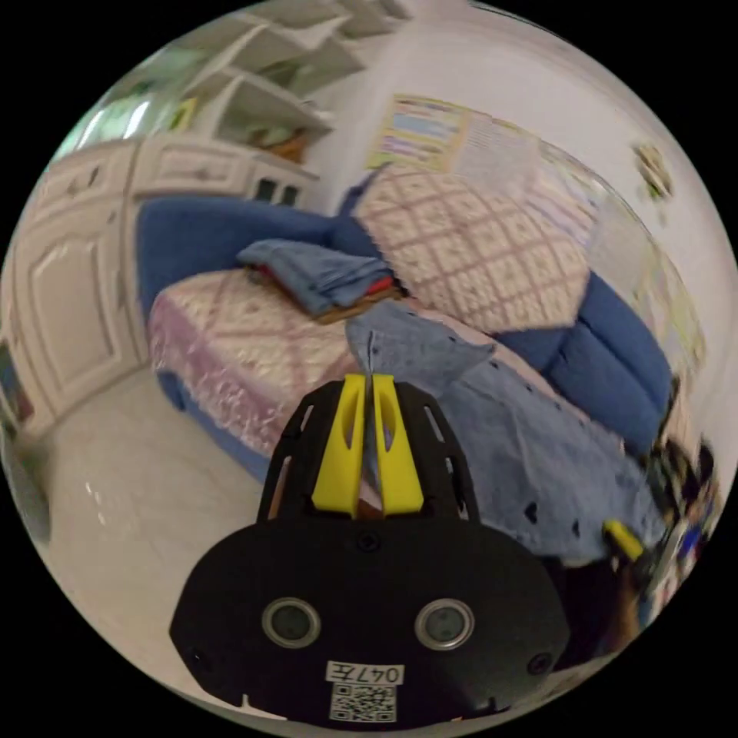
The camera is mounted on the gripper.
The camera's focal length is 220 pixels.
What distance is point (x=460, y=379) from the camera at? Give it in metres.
Maybe 1.35 m.

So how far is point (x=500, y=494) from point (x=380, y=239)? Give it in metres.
~2.63 m

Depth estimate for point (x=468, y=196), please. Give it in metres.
I'd say 1.90 m.

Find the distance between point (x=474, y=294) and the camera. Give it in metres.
It's roughly 2.10 m from the lens.

